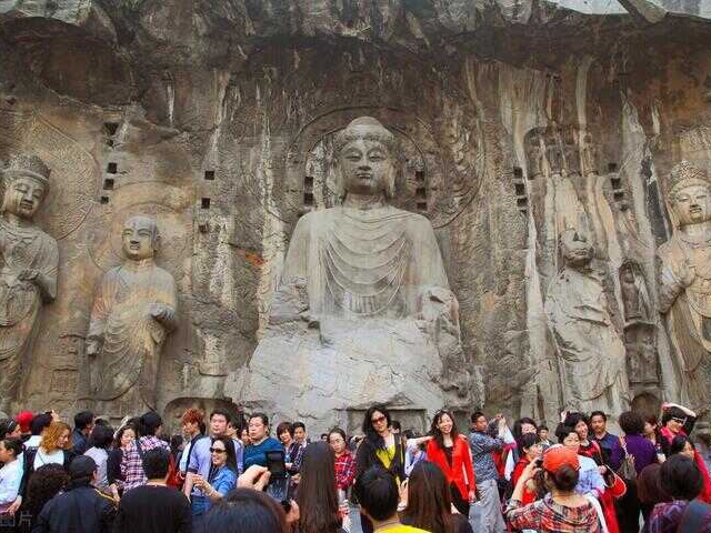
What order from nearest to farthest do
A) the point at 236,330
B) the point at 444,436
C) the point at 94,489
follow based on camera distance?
the point at 94,489 → the point at 444,436 → the point at 236,330

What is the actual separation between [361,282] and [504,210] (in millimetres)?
2684

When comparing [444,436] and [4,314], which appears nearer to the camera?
[444,436]

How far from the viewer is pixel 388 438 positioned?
506 centimetres

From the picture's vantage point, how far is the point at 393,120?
12.3 metres

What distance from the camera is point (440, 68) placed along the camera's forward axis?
38.4 feet

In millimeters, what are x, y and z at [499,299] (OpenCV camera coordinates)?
(2142, 488, 10890)

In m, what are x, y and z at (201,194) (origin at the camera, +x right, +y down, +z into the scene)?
(-2.37, -1.10, 11.32)

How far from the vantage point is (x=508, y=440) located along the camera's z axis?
6.38 m

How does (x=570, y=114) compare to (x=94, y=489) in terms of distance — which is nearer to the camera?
(x=94, y=489)

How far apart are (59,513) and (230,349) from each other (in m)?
7.15

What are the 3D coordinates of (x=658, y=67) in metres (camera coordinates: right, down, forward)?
(4.58, -3.02, 11.04)

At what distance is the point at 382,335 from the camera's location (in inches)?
355

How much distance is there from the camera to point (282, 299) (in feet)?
30.7

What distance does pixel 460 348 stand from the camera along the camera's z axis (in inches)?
367

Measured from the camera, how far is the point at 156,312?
9857 millimetres

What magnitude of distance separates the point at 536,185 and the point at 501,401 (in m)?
3.34

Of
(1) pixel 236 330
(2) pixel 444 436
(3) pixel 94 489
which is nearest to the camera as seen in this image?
(3) pixel 94 489

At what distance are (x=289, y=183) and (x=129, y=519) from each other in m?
8.82

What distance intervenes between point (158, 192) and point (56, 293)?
7.12 feet

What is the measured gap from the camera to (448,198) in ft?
39.0

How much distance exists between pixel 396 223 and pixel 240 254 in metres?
2.42
